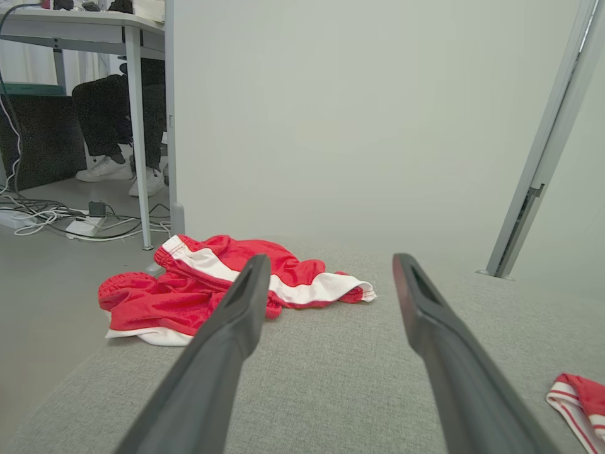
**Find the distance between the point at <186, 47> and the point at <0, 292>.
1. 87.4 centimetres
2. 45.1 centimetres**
1

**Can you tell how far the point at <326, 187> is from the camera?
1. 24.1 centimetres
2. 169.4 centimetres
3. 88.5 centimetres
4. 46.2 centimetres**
3

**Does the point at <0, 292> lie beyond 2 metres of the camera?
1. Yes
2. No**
2

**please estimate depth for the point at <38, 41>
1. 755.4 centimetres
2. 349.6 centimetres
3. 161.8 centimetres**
3

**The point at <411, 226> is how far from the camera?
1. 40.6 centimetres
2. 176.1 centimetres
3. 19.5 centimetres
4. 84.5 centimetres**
4

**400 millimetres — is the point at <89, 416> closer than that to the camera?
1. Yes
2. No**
1

